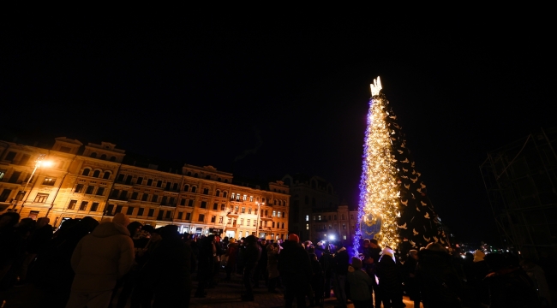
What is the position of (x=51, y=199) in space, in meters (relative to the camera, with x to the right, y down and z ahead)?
(-32.85, 6.64, 31.83)

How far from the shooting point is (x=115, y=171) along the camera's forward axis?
124ft

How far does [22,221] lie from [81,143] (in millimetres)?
39460

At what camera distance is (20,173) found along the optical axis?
1232 inches

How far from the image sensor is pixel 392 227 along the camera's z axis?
12.2 m

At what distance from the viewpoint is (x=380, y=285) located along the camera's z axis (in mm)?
6195

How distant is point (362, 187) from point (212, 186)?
118ft

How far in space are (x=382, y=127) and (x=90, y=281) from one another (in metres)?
15.4

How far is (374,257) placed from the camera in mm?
8594

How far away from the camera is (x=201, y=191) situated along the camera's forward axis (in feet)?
144

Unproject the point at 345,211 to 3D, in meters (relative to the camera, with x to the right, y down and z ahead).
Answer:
(15.84, 13.62, 51.72)

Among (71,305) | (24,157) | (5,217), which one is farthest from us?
(24,157)

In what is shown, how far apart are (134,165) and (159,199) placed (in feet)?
24.8

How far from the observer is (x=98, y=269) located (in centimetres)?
353

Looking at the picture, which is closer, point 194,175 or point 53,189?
point 53,189

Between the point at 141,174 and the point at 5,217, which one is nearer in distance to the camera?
the point at 5,217

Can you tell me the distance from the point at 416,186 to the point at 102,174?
4440cm

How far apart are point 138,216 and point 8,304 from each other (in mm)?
36699

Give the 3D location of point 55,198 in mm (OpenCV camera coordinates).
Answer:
(-32651, 6455, 32125)

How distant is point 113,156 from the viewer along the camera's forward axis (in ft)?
126

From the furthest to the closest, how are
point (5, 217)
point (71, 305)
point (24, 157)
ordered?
point (24, 157) > point (5, 217) > point (71, 305)

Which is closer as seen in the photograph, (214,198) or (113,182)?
(113,182)

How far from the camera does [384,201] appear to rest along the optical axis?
1297 centimetres
